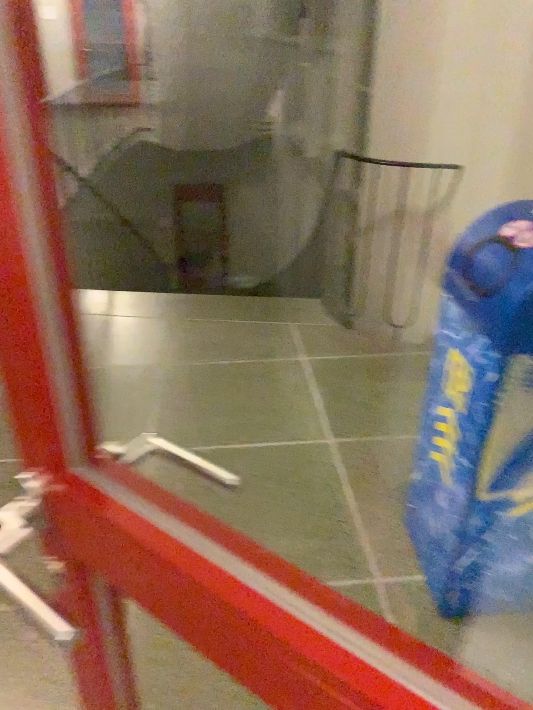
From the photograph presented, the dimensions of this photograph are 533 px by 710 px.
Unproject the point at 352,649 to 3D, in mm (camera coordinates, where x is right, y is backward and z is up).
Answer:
(58, -392, -200)

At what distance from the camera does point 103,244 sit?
14.5 ft

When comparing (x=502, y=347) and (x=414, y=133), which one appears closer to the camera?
(x=502, y=347)

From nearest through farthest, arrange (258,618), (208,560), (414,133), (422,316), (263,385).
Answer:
(258,618) < (208,560) < (263,385) < (422,316) < (414,133)

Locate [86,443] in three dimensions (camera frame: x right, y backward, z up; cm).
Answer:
(-17, -55, -9)

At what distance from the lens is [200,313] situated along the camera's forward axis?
347 cm

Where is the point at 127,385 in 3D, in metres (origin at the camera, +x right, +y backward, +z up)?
(-0.64, -2.73, -0.18)

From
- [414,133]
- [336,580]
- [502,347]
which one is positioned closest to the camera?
[502,347]

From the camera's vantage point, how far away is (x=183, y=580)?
1.40 feet

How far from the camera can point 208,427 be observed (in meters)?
2.45

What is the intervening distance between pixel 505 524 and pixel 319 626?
1.25 m

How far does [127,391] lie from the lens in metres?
2.69

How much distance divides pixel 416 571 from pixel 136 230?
3.61 meters

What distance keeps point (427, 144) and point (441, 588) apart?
2.46m

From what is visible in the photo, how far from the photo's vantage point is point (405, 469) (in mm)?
2225

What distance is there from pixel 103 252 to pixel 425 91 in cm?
247

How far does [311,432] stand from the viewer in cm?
243

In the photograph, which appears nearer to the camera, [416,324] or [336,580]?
[336,580]

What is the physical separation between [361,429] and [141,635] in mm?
1208

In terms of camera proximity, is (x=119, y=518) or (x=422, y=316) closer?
(x=119, y=518)

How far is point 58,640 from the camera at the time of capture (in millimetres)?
774

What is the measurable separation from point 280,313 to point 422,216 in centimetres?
97

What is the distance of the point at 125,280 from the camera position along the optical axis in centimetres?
442
